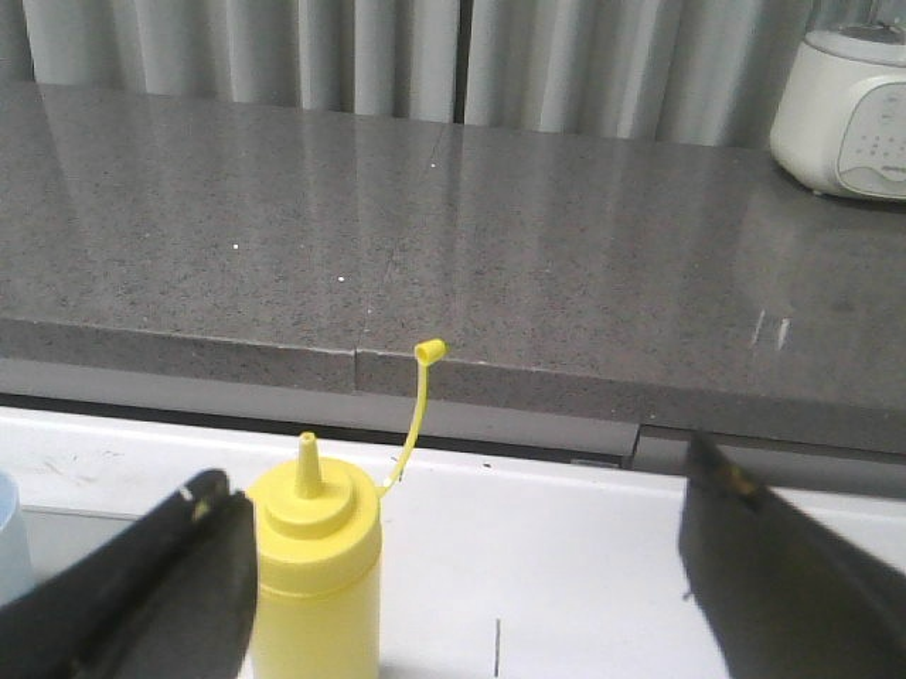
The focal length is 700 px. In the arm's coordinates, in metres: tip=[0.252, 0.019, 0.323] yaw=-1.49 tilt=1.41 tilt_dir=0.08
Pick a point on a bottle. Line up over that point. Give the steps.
Bottle: pixel (316, 502)
Spot straight below the gripper: below the image
Error right in the image ≈ -0.057 m
Error up in the image ≈ 0.129 m
Image right, in the arm's axes = (cos(yaw), sin(yaw)) = (cos(-1.49), sin(-1.49)) = (0.081, -0.997)
Image up, in the arm's axes = (-sin(yaw), cos(yaw)) = (0.997, 0.081)
Move = error right × image right + error up × image up = -0.057 × (0.081, -0.997) + 0.129 × (0.997, 0.081) = (0.124, 0.067) m
Goal = tip + move = (0.252, 0.019) + (0.124, 0.067) = (0.376, 0.086) m
Length of the move = √(0.124² + 0.067²) = 0.141 m
Already lined up (within 0.02 m)? 0.141 ≥ 0.02, so no
